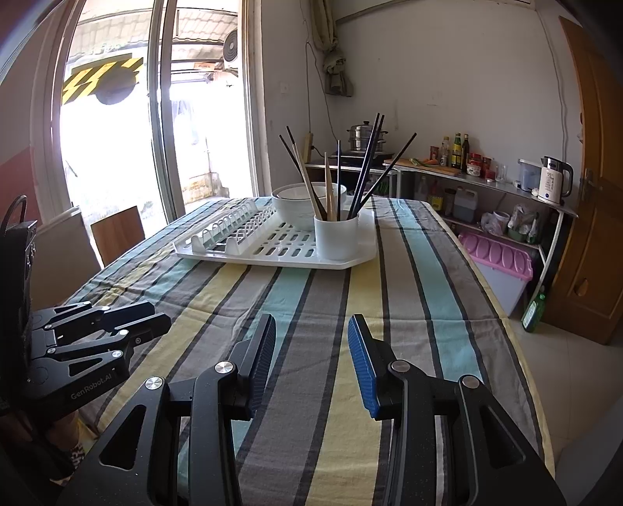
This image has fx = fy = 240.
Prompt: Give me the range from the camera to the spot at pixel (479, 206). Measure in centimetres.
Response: 129.7

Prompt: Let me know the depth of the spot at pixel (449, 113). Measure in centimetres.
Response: 121.1

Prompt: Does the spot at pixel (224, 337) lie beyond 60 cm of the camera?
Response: no

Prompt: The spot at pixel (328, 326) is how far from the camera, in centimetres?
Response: 25.8

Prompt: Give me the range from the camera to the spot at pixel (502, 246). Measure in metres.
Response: 1.160

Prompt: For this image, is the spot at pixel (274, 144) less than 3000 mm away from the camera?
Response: yes

